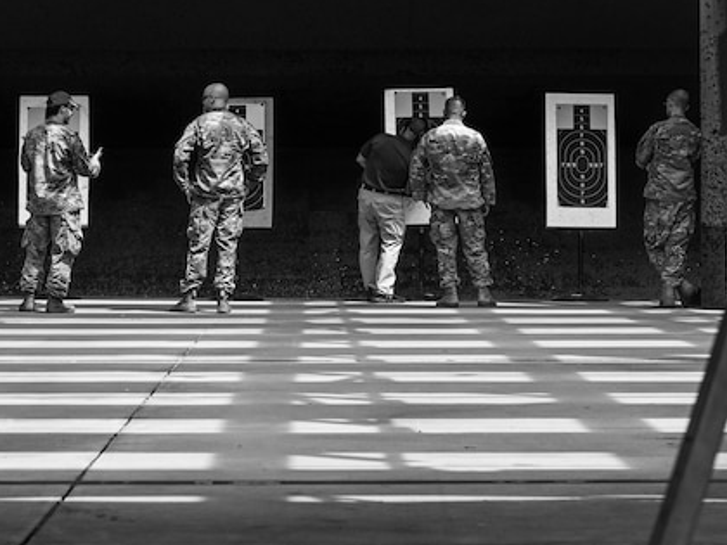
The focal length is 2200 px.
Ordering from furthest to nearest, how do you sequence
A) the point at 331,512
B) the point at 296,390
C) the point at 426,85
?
the point at 426,85
the point at 296,390
the point at 331,512

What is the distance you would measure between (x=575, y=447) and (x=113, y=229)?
14636 millimetres

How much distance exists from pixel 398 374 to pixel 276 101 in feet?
34.0

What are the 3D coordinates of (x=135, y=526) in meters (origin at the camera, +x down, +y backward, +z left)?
(0.87, -7.50, 0.78)

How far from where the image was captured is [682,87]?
24.2 meters

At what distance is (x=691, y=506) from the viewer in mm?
3377

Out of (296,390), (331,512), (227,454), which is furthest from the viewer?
(296,390)

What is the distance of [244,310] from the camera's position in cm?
2168

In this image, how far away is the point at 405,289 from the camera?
24.5 meters

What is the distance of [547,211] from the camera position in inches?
947

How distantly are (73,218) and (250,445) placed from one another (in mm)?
10681

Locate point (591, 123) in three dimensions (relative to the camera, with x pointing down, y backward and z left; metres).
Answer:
(-1.61, -24.03, -2.46)

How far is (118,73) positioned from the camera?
2396 cm

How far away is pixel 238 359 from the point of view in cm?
1530

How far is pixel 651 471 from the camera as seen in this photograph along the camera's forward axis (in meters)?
9.17

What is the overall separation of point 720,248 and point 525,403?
32.3 feet

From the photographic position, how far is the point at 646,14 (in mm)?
23982

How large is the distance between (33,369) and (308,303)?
353 inches

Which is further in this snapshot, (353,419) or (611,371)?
(611,371)

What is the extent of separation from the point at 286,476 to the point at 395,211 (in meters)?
13.9

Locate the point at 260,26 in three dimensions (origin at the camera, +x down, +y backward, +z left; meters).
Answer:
(-2.67, -23.92, 1.12)

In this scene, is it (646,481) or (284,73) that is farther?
(284,73)

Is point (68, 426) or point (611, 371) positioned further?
point (611, 371)
